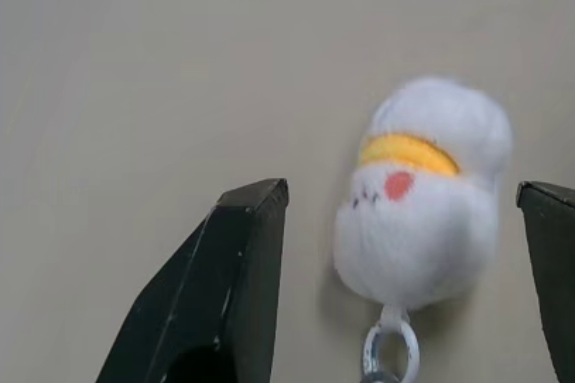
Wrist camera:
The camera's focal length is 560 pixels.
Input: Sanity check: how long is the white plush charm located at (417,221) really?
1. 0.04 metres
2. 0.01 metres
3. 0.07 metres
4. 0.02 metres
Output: 3.
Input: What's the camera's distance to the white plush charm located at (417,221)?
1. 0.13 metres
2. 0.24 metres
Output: 1.
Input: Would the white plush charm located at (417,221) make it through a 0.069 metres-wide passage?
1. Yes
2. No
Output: 1.
